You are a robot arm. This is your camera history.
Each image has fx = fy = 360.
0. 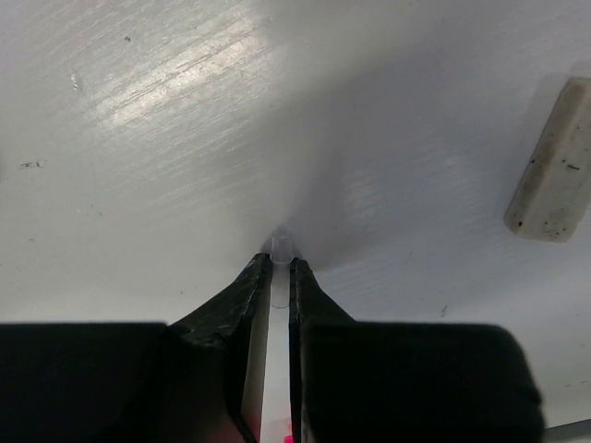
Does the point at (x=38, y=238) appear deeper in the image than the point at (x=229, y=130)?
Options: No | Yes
Yes
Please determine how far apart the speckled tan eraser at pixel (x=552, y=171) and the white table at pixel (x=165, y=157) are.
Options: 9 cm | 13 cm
13 cm
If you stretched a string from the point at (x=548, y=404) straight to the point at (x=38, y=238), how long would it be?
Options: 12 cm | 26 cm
26 cm
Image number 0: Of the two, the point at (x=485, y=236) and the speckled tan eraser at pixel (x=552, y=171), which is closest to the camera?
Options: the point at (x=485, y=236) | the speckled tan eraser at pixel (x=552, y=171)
the speckled tan eraser at pixel (x=552, y=171)
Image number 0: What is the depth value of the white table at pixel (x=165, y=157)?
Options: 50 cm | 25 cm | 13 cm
13 cm
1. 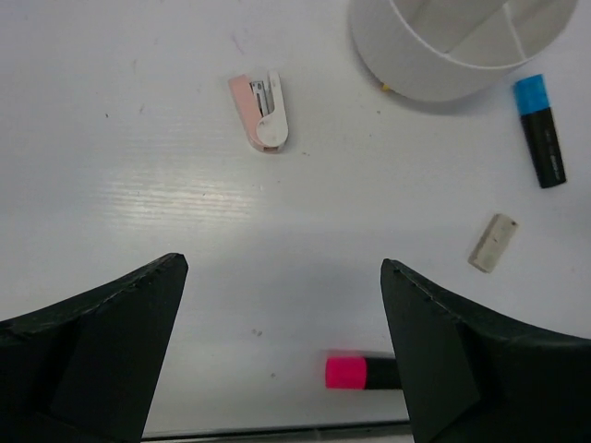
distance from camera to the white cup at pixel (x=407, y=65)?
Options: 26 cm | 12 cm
26 cm
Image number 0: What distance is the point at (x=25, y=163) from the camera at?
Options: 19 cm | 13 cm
13 cm
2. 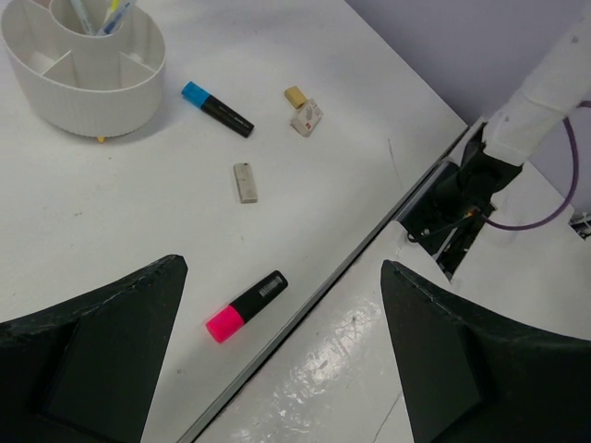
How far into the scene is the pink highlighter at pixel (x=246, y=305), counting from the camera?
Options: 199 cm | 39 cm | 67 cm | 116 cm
39 cm
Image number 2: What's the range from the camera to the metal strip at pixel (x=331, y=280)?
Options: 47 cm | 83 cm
47 cm
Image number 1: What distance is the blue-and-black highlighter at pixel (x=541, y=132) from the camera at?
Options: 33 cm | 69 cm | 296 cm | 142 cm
33 cm
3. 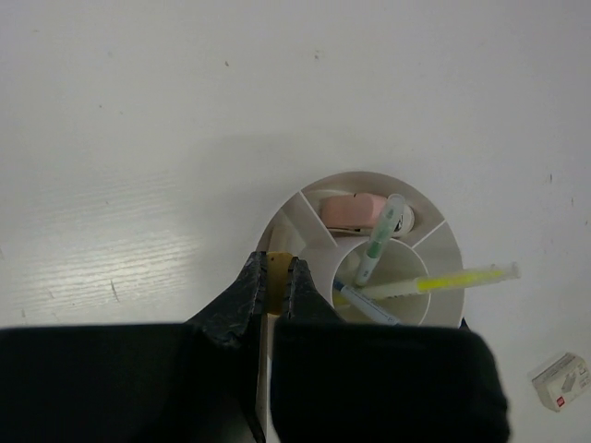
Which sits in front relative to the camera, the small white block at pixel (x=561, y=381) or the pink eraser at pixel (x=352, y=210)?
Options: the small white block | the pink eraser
the pink eraser
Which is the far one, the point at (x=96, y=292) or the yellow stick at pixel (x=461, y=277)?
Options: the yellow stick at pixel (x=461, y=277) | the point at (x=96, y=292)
the point at (x=96, y=292)
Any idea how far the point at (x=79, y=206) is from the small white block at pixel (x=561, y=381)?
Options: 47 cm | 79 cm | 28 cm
47 cm
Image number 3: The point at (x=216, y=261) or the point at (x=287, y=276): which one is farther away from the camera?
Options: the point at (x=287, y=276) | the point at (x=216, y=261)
the point at (x=216, y=261)
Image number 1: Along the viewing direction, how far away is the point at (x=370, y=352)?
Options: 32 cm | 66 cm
32 cm
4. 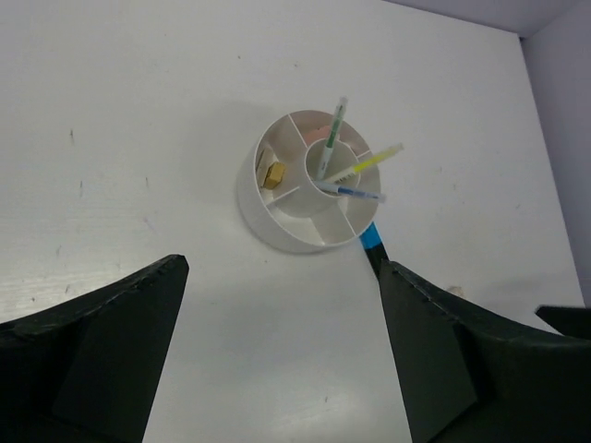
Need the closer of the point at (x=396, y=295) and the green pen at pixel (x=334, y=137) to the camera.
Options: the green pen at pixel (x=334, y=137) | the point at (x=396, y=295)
the point at (x=396, y=295)
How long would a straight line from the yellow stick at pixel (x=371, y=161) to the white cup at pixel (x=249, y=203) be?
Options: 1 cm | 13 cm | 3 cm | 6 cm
13 cm
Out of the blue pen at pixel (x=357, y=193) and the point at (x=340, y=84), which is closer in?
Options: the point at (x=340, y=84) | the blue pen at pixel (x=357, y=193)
the blue pen at pixel (x=357, y=193)
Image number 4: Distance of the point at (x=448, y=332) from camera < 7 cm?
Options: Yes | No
No
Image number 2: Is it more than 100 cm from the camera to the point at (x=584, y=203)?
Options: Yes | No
No
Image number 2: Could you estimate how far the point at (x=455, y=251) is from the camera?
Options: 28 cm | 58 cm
58 cm
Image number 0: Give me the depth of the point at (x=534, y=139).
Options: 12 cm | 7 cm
12 cm
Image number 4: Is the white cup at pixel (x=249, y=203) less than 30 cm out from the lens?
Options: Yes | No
No
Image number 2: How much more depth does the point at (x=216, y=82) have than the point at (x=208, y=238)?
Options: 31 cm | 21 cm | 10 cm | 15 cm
10 cm
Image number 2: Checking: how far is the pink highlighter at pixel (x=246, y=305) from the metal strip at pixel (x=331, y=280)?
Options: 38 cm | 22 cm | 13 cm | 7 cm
13 cm
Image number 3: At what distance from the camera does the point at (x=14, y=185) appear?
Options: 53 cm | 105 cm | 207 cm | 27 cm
27 cm
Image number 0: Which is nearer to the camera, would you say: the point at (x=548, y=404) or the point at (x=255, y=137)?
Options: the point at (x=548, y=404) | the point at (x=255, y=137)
the point at (x=255, y=137)
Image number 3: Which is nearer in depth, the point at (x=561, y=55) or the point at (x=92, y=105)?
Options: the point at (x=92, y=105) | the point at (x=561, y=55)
the point at (x=92, y=105)
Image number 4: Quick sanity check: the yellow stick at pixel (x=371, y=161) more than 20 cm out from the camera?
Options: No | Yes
Yes
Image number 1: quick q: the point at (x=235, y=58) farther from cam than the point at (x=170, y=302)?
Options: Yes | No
Yes
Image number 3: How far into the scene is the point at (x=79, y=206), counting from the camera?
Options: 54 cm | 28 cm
28 cm
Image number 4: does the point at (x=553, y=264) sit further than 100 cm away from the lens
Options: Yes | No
No
